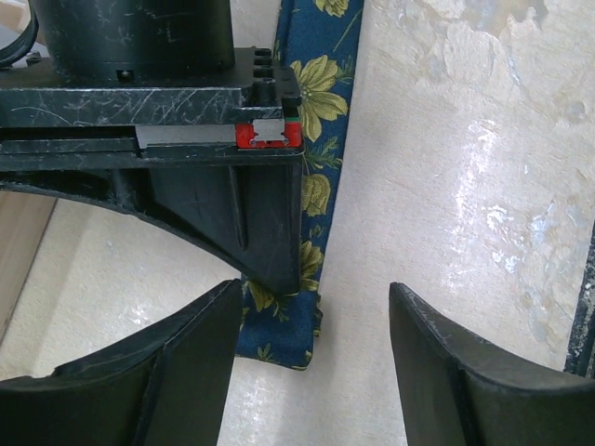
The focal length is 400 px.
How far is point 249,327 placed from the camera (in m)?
0.183

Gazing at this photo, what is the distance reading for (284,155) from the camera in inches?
5.04

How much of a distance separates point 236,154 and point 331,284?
0.328 feet

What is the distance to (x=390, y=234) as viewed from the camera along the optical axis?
0.205 meters

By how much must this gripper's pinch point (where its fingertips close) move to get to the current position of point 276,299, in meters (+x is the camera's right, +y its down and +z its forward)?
(-0.016, 0.010, 0.037)

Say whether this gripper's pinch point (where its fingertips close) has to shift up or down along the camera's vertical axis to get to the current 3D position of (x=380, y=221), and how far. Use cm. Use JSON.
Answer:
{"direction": "up", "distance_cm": 2.6}

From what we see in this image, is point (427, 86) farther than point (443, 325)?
Yes

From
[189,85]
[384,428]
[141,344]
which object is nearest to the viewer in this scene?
[141,344]

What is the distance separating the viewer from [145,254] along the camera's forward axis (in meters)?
0.210

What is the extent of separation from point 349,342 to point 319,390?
0.028m

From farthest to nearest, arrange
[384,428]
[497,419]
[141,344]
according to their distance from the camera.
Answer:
[384,428]
[141,344]
[497,419]

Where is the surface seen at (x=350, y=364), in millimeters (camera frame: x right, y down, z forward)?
(27, 71, 198)

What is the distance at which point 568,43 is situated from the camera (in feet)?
0.694

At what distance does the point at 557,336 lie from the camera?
19.3cm

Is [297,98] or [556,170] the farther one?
[556,170]

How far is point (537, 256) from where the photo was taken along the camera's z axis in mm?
199

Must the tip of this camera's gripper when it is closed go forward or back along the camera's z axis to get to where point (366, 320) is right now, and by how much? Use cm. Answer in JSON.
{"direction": "forward", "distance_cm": 5.2}

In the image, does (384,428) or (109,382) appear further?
(384,428)

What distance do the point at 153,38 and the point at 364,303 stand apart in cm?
14.6

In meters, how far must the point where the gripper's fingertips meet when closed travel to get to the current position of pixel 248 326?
0.050

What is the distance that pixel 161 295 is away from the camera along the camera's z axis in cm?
20.7

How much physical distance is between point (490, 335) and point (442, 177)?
0.086 m

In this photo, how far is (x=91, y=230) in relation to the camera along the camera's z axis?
0.699ft

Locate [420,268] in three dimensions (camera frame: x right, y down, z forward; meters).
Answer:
(0.064, 0.023, 0.202)

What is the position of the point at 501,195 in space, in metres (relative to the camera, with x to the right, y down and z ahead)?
(0.109, -0.015, 0.204)

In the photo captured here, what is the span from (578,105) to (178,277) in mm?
234
